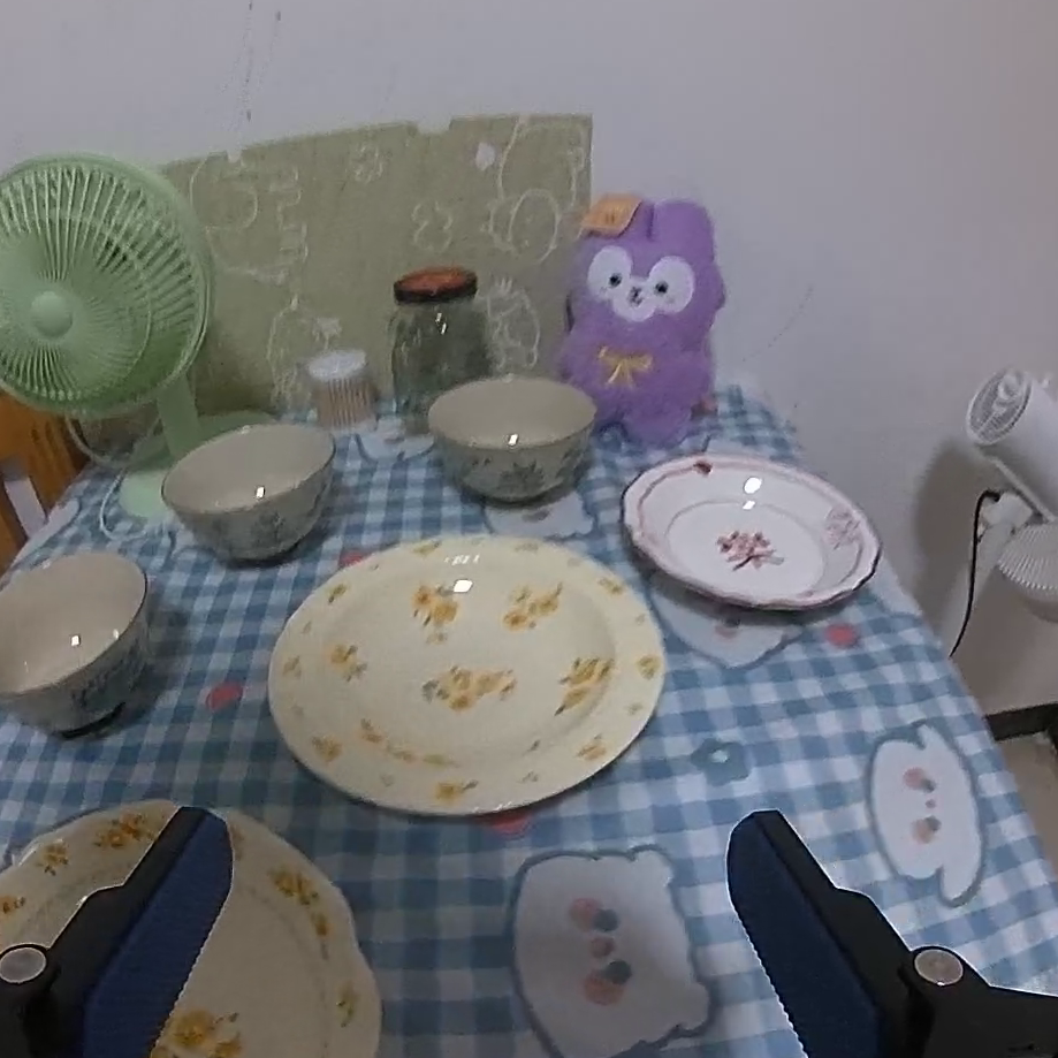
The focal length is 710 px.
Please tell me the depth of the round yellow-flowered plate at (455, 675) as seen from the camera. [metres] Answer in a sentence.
From the viewpoint of this photo, the round yellow-flowered plate at (455, 675) is 0.394 metres away.
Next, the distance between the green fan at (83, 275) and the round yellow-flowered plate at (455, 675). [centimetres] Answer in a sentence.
The green fan at (83, 275) and the round yellow-flowered plate at (455, 675) sit about 35.9 centimetres from each other.
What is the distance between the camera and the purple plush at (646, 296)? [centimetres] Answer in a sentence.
The camera is separated from the purple plush at (646, 296) by 52.8 centimetres.
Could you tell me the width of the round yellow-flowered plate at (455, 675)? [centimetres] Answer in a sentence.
The real-world width of the round yellow-flowered plate at (455, 675) is close to 20.2 centimetres.
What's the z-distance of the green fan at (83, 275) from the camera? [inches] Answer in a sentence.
The z-distance from the camera to the green fan at (83, 275) is 14.7 inches.
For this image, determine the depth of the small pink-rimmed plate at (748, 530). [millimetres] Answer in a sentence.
The small pink-rimmed plate at (748, 530) sits 477 millimetres from the camera.
